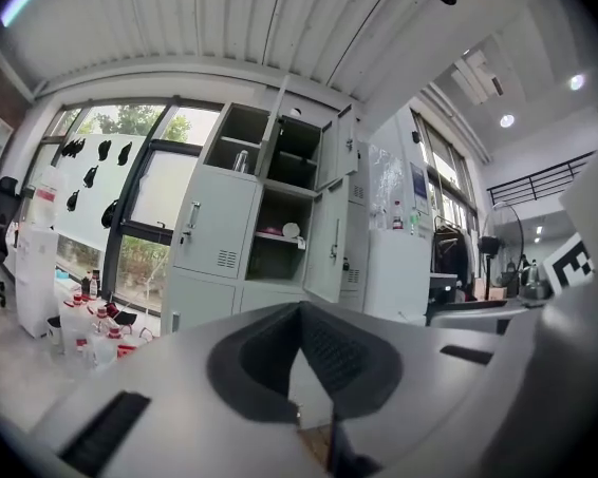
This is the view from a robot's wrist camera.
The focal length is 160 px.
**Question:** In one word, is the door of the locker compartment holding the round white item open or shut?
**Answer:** Open

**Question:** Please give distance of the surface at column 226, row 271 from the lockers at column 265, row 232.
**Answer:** 10.0 in

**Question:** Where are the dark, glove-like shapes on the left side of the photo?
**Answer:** They are on a pale panel in front of the window.

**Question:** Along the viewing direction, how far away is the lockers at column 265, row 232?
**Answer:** 29.2 in

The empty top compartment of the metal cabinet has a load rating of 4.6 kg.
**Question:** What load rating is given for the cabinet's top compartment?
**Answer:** 4.6 kg

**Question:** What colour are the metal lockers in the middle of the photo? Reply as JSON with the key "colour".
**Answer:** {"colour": "grey"}

